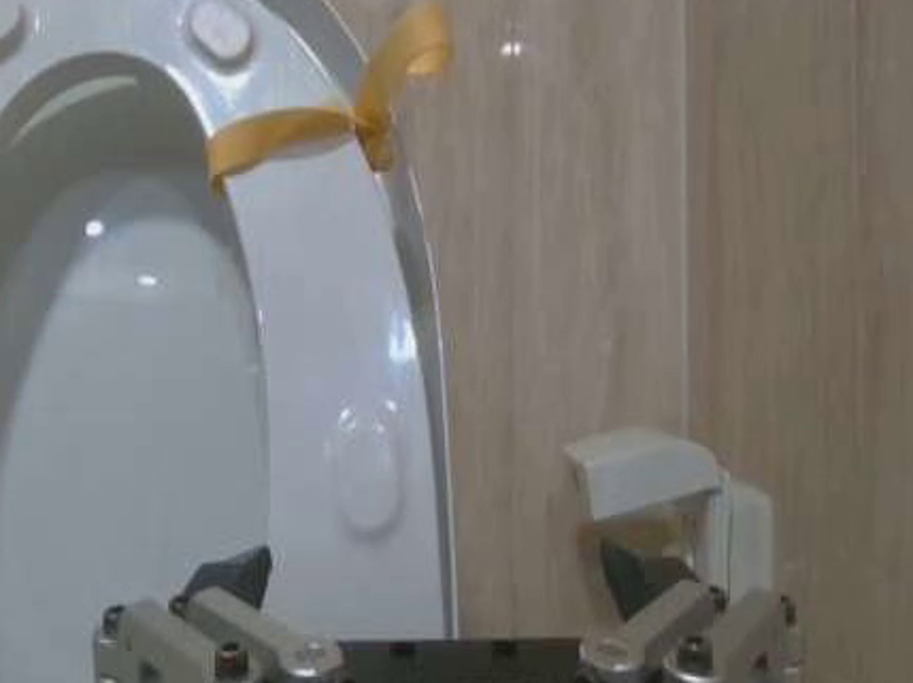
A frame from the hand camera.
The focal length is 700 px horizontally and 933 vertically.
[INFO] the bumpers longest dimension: 4.2 centimetres
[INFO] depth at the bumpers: 38.5 centimetres
